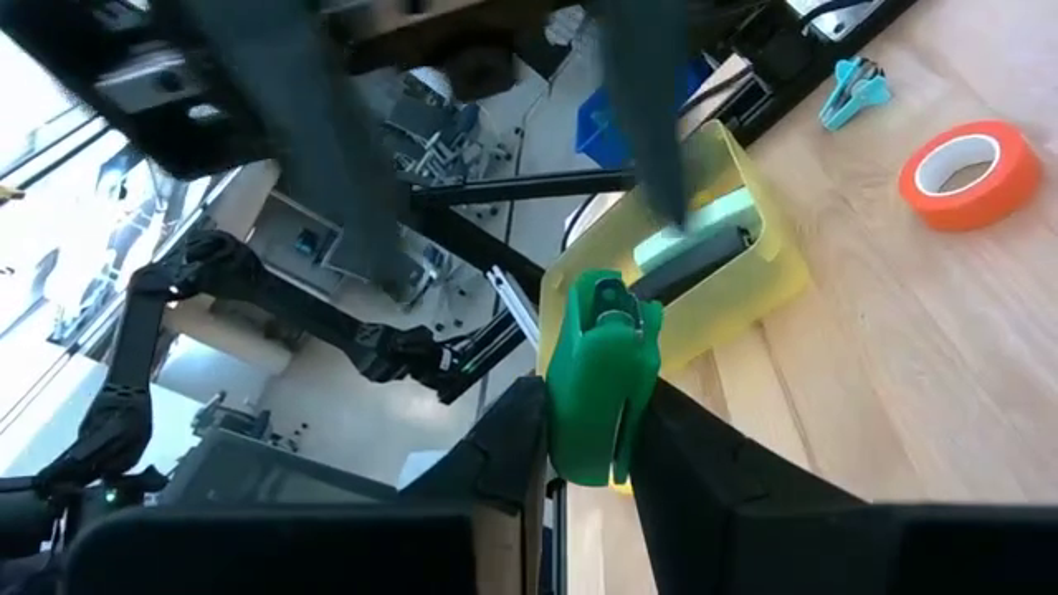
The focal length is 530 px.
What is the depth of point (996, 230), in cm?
29.8
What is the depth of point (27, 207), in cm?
325.8
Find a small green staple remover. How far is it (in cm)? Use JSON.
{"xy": [597, 372], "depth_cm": 8.5}
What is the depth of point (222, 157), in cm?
15.3
